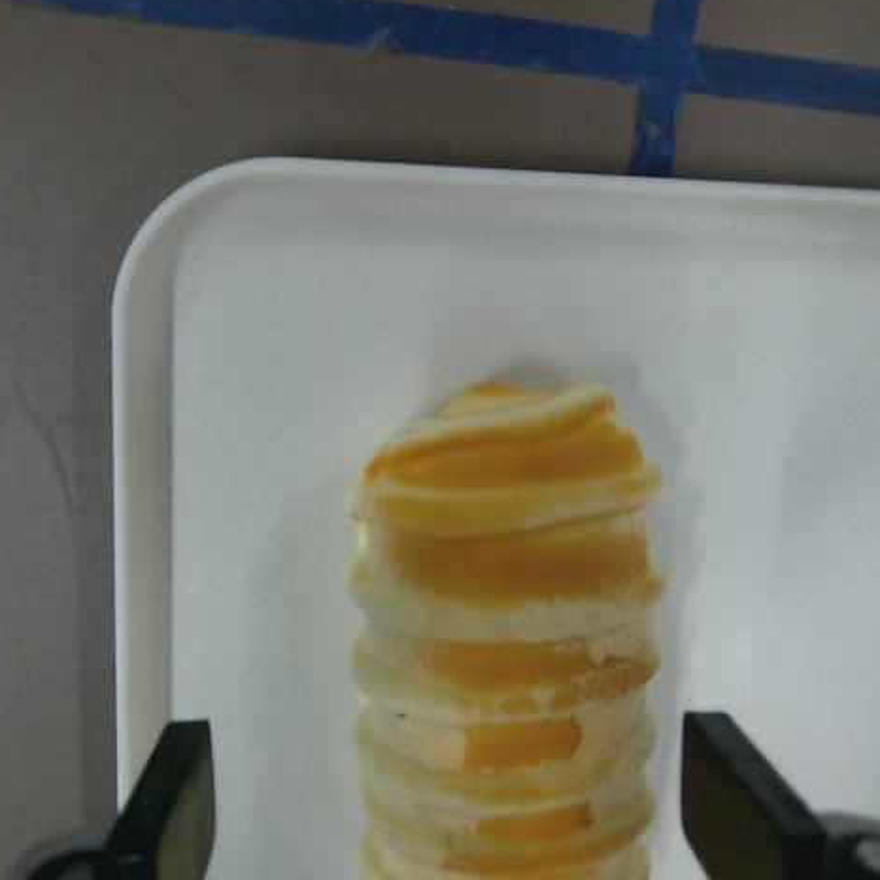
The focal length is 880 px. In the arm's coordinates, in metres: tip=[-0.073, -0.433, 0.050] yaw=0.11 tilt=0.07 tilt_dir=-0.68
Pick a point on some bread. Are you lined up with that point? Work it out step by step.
Bread: pixel (505, 595)
Where the gripper would land: (435, 714)
Gap right in the picture ≈ 0.014 m
Gap up in the picture ≈ 0.024 m
Picture right, in the arm's axes = (cos(yaw), sin(yaw)) = (cos(0.11), sin(0.11)) = (0.994, 0.110)
Picture up, in the arm's axes = (-sin(yaw), cos(yaw)) = (-0.110, 0.994)
Move = gap right × picture right + gap up × picture up = 0.014 × (0.994, 0.110) + 0.024 × (-0.110, 0.994) = (0.011, 0.025) m
Target = tip + move = (-0.073, -0.433) + (0.011, 0.025) = (-0.062, -0.408) m
Distance to move = √(0.011² + 0.025²) = 0.027 m
Lined up (within 0.02 m)? 0.027 ≥ 0.02, so no
